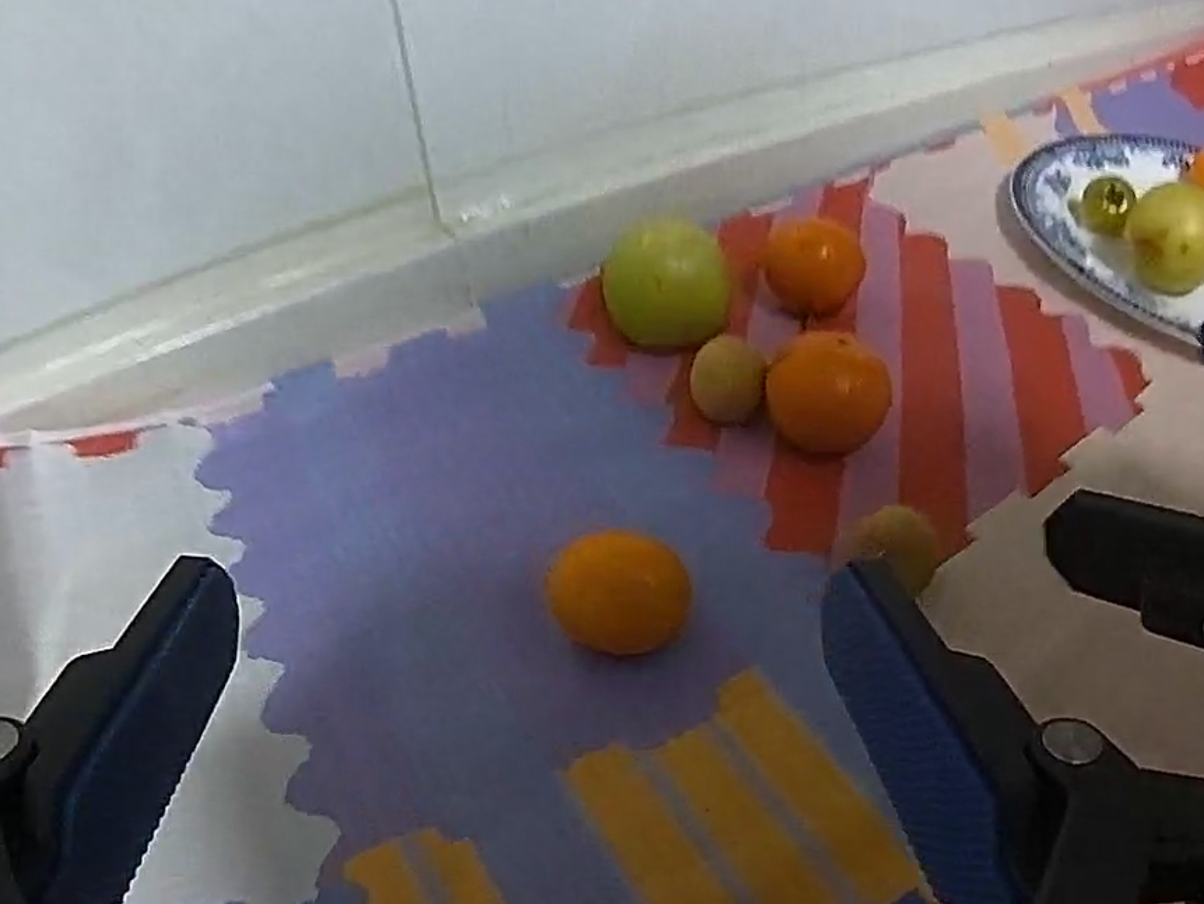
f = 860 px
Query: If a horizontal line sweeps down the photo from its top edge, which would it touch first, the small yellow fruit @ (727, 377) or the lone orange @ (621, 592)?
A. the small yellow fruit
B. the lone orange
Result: A.
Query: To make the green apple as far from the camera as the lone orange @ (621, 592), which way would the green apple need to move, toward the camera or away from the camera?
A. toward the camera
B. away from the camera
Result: A.
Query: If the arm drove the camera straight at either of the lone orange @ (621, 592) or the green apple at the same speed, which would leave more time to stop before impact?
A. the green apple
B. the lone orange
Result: A.
